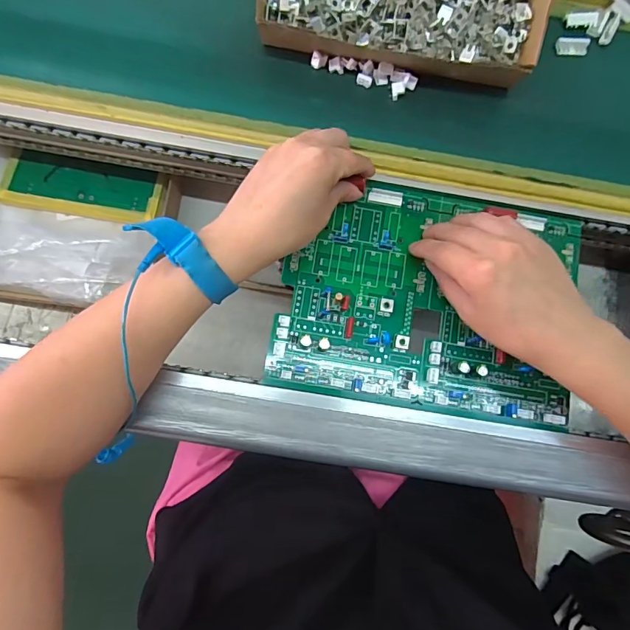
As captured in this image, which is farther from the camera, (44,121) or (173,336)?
(44,121)

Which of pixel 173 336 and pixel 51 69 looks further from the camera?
pixel 51 69

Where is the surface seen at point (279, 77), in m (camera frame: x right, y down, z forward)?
(-0.031, -0.203, 0.368)

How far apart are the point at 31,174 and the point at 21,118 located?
0.08 m

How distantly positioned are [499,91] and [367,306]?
0.718 feet

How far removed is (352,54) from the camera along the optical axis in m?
0.35

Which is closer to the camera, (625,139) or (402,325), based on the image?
(402,325)

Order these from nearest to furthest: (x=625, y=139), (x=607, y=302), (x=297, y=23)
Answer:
(x=297, y=23) < (x=625, y=139) < (x=607, y=302)

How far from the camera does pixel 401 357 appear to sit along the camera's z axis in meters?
0.34

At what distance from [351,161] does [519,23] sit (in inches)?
7.64

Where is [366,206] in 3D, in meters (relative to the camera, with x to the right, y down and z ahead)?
(0.042, -0.090, 0.357)

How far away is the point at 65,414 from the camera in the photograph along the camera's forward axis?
0.24 metres

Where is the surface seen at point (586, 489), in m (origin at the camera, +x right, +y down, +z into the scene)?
(0.199, 0.128, 0.317)

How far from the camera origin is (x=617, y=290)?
46.1 cm

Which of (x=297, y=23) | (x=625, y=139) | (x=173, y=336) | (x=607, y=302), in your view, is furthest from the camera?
(x=607, y=302)

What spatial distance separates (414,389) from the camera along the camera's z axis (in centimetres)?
33.6

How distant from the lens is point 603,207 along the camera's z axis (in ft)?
1.18

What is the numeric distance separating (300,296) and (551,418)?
8.56 inches

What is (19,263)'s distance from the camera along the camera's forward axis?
0.41 meters

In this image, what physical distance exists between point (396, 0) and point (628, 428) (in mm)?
354

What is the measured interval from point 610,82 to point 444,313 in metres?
0.26

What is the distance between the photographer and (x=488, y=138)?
1.282 feet

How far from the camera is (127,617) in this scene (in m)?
0.46
